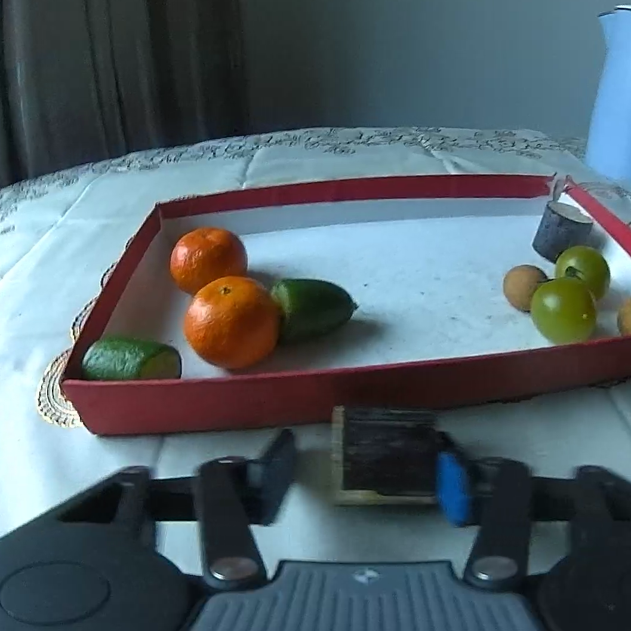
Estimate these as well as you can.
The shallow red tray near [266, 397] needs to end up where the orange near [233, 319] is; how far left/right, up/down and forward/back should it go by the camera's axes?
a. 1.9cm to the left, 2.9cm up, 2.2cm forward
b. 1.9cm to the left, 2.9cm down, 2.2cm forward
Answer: a. 1.9cm to the left, 2.9cm up, 2.2cm forward
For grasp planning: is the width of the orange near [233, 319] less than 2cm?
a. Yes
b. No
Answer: b. No
